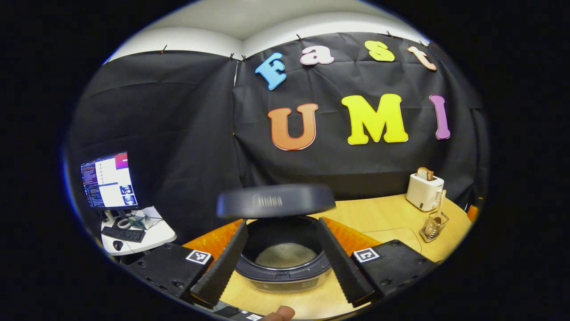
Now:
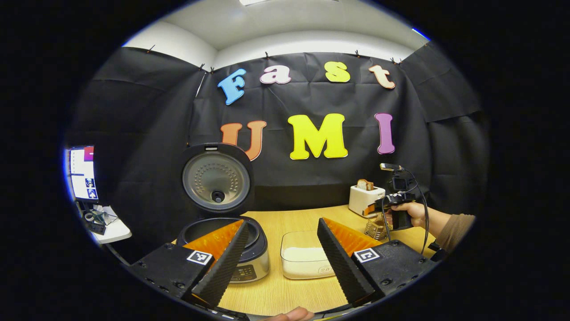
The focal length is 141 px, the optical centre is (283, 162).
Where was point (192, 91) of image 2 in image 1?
[229, 81]
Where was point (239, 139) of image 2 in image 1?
[290, 125]
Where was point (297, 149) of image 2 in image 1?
[355, 132]
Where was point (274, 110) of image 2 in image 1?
[324, 92]
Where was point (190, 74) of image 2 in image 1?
[222, 65]
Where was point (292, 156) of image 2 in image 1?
[350, 140]
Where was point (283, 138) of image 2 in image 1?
[338, 121]
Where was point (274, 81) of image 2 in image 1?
[317, 61]
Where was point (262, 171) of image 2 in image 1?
[318, 159]
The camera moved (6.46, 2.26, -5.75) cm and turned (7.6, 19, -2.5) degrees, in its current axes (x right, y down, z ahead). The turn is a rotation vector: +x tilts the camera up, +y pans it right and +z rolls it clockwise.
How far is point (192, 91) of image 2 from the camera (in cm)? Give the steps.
In image 1: (229, 81)
Lens distortion: too large to triangulate
Estimated depth ≈ 86.6 cm
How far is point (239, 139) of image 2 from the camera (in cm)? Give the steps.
In image 1: (290, 125)
Lens distortion: small
Corrected for the turn = (290, 125) rotated by (-7.6, -19, 2.5) degrees = (244, 143)
Disparity in x = 244 - 239 = 5 px, too small to triangulate
Estimated depth ≈ 89.2 cm
